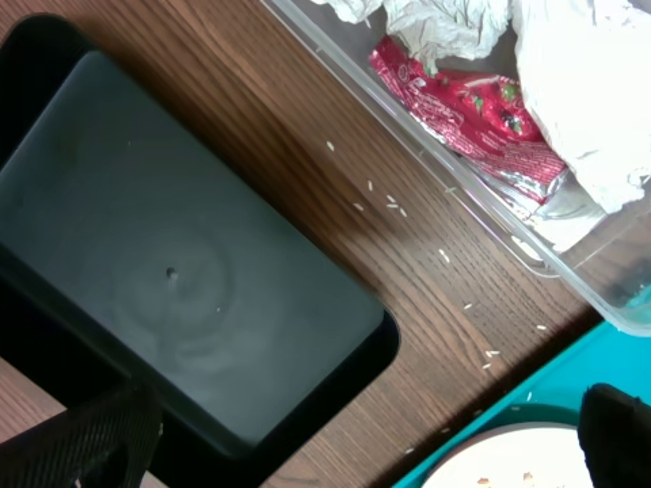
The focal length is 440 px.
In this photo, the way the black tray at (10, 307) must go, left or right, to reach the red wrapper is right.
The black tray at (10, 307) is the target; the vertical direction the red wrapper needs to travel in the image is down.
